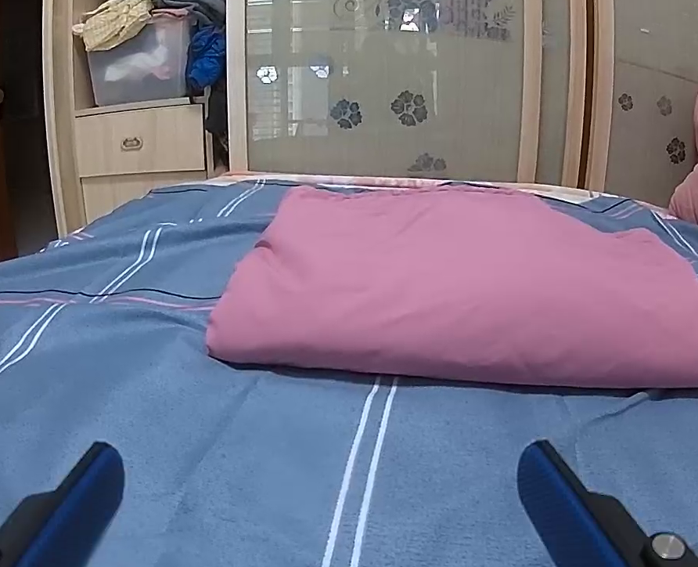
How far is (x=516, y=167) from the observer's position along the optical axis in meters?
1.228

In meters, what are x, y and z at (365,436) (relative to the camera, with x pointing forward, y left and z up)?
(0.288, -0.011, -0.094)

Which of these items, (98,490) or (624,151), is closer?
(98,490)

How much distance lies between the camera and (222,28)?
3.732 ft

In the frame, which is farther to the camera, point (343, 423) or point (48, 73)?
point (48, 73)

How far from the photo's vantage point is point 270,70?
1.156m

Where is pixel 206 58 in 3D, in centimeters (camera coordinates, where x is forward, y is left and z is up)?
(115.5, 37.1, 60.9)

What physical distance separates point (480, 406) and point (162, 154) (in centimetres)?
125.3

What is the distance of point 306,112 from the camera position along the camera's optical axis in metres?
1.200

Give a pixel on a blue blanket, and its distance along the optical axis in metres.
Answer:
(239, 499), 0.235 metres

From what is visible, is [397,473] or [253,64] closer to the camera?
[397,473]

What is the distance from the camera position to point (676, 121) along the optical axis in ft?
3.739

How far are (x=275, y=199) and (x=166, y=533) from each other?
0.749 meters

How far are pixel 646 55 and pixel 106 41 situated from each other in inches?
61.05

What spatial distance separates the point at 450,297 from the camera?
35.8 centimetres

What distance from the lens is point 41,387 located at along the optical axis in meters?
0.308

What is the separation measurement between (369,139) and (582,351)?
0.996 meters

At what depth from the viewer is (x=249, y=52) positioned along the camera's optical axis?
44.77 inches
